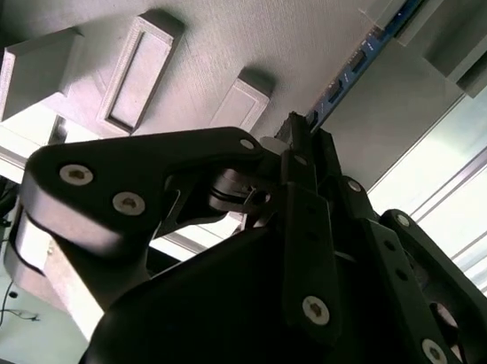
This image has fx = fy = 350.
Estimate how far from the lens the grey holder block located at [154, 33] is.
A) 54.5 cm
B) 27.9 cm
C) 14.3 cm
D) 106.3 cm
C) 14.3 cm
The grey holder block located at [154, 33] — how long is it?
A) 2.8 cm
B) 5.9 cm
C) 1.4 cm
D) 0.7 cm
B) 5.9 cm
